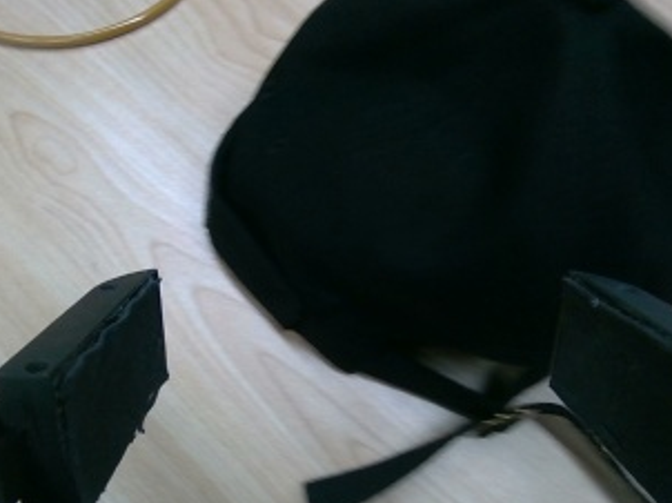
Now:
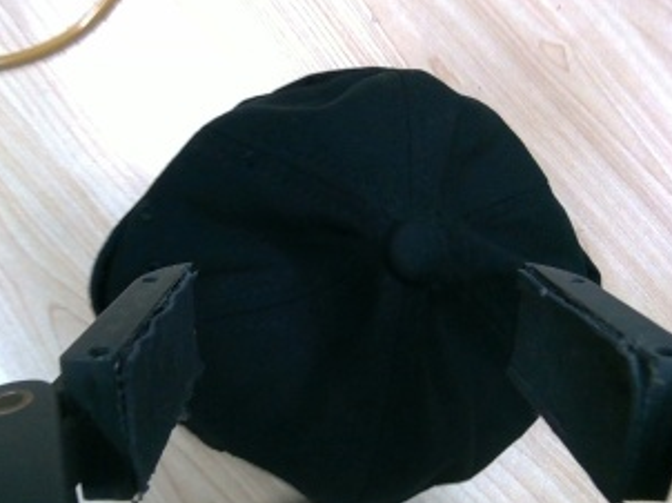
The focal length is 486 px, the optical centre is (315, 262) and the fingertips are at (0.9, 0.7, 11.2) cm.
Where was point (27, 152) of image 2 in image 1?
[121, 107]
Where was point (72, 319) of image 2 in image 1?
[174, 253]
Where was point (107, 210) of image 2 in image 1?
[202, 149]
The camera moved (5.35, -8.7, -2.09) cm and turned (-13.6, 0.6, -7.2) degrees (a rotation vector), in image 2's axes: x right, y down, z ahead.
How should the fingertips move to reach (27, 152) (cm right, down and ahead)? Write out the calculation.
Match in image 1: (121, 107)
Lens distortion: small
With the camera's turn undone = (121, 107) rotated by (13.6, -0.6, 7.2) degrees = (122, -62)
Shift in y = -62 - 152 = -214 px
Pixels from centre = -62 - 262 = -324 px
Depth = (focal length × move down - pixels from centre × move ahead) / shift = (486 × (-8.7) - (-324) × (-2.09)) / (-214) = (-4228.2 - 677.16) / (-214) = -4905.36 / (-214) = 22.9 cm
Right of the camera = (x - centre x) × depth / focal length = (27 - 315) × 22.9 / 486 = -13.6 cm
Down from the camera = (y - centre y) × depth / focal length = (152 - 262) × 22.9 / 486 = -5.2 cm
Offset = (right, down, depth) - fingertips = (-13.6, -5.2, 22.9) - (0.9, 0.7, 11.2) = (-14.5, -5.9, 11.7) cm
Between the fingers? no
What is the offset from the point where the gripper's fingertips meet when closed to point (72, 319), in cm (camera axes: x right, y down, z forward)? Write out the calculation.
Match in image 1: (174, 253)
Lens distortion: small
With the camera's turn undone = (174, 253) rotated by (13.6, -0.6, 7.2) degrees = (173, 116)
Shift in y = 116 - 319 = -203 px
Pixels from centre = 116 - 262 = -146 px
Depth = (focal length × move down - pixels from centre × move ahead) / shift = (486 × (-8.7) - (-146) × (-2.09)) / (-203) = (-4228.2 - 305.14) / (-203) = -4533.34 / (-203) = 22.3 cm
Right of the camera = (x - centre x) × depth / focal length = (72 - 315) × 22.3 / 486 = -11.2 cm
Down from the camera = (y - centre y) × depth / focal length = (319 - 262) × 22.3 / 486 = 2.6 cm
Offset = (right, down, depth) - fingertips = (-11.2, 2.6, 22.3) - (0.9, 0.7, 11.2) = (-12.1, 1.9, 11.1) cm
Between the fingers? no
